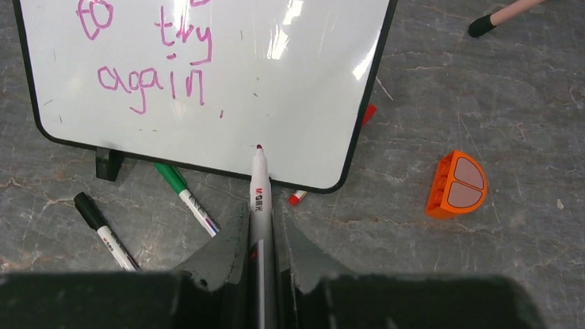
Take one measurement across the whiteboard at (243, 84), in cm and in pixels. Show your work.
True size ≈ 30.0 cm
Opposite edges: (29, 84), (372, 84)
Apparent size = 372 − 29 = 343 px
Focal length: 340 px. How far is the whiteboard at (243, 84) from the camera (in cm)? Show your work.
Depth = focal length × true size / apparent size = 340 × 30.0 / 343 = 29.7 cm
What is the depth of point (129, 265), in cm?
30.5
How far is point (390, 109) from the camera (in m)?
0.380
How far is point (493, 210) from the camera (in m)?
0.345
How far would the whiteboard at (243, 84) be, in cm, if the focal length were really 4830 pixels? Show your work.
Depth = focal length × true size / apparent size = 4830 × 30.0 / 343 = 422.4 cm
